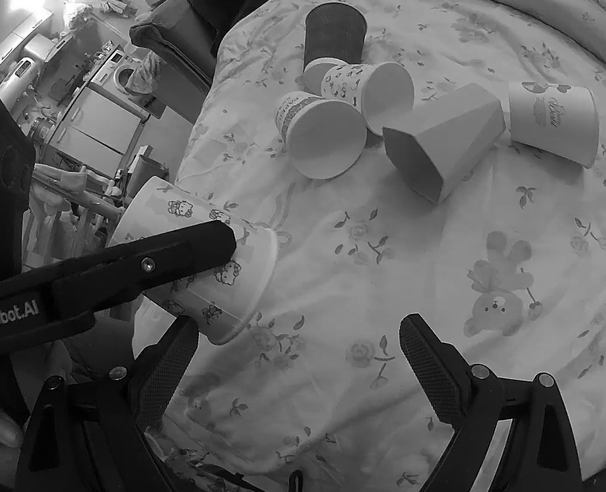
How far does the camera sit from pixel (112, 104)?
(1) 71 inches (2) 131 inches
(1)

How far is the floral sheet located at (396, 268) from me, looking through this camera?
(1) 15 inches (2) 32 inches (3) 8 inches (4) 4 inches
(3)

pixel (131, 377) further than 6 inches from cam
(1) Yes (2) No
(2)

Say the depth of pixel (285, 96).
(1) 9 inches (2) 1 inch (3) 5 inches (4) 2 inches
(1)

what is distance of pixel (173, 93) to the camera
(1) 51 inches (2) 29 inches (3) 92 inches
(2)

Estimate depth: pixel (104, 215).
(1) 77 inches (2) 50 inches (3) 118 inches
(2)

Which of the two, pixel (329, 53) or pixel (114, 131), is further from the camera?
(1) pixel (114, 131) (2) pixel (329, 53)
(1)

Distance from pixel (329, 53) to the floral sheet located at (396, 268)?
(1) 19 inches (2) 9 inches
(2)

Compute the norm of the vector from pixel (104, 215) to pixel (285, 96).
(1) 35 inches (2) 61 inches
(2)

